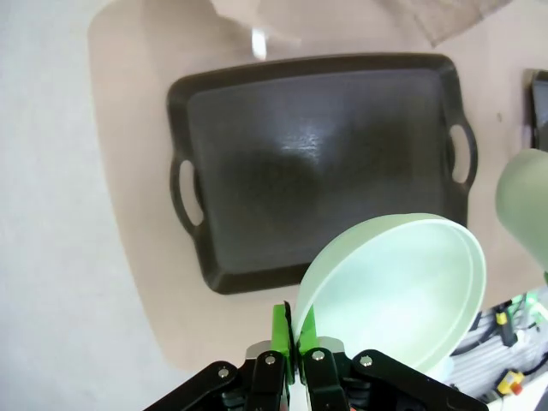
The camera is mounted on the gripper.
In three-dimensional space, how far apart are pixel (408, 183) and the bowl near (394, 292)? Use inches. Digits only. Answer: 12.8
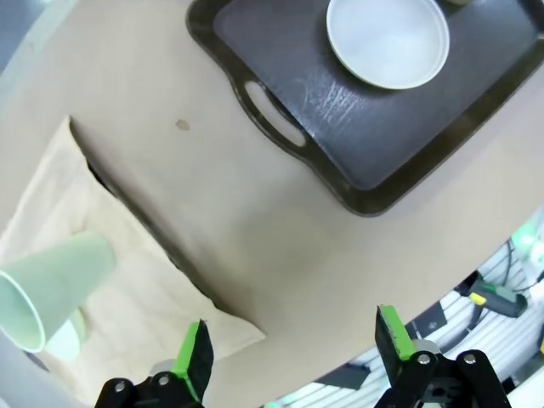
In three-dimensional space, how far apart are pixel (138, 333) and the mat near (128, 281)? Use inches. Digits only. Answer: 3.1
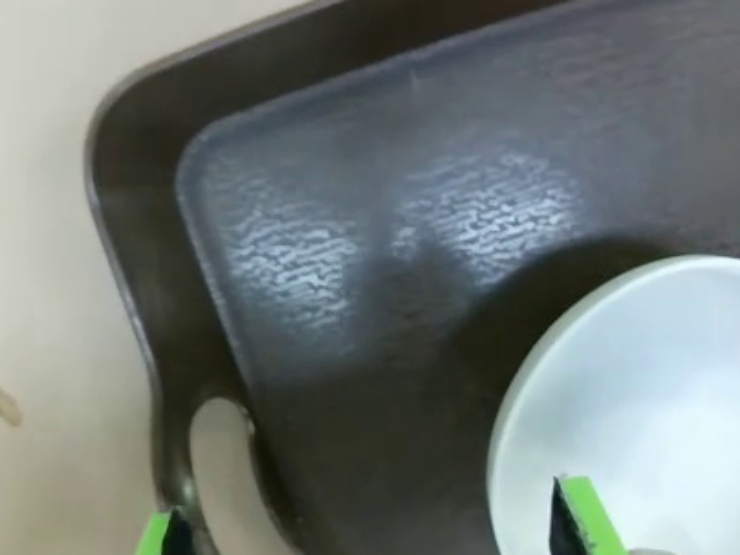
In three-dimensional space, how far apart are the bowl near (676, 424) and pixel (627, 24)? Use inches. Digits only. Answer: 5.2
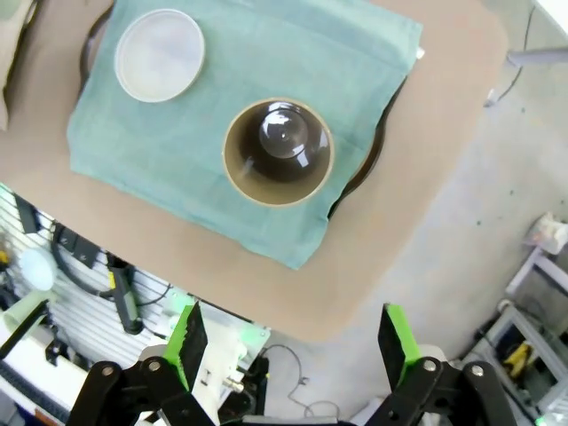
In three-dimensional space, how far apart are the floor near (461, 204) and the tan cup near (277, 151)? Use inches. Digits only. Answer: 49.6
